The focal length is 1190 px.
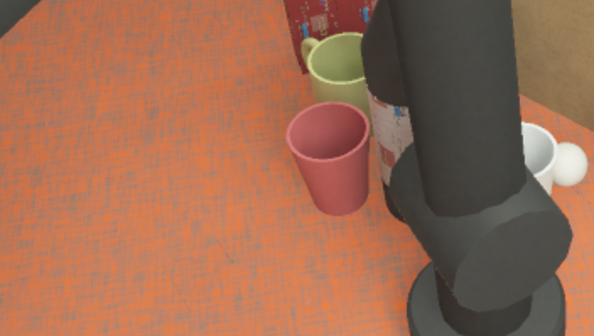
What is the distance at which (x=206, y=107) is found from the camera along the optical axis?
1.205 meters

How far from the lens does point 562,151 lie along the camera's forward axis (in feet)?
3.396

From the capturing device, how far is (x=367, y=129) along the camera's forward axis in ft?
3.380

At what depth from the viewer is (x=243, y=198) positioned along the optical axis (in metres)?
1.114
